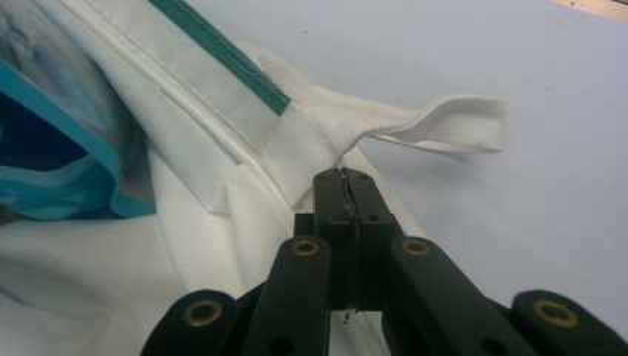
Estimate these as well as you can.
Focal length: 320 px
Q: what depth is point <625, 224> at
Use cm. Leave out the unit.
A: 16.1
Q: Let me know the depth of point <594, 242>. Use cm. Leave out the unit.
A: 15.8
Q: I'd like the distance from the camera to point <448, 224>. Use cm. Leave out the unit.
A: 16.5
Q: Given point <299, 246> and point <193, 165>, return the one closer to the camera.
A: point <299, 246>
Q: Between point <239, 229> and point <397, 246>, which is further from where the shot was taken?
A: point <239, 229>
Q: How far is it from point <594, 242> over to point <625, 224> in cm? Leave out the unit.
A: 2.1
